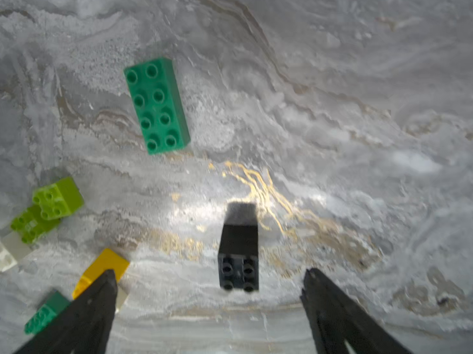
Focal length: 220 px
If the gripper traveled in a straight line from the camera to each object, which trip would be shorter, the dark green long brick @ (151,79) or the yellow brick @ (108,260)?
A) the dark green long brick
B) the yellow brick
A
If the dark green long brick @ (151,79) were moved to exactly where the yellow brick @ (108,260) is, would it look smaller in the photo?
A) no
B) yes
B
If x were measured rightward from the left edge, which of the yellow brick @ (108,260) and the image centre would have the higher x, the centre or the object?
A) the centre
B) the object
A
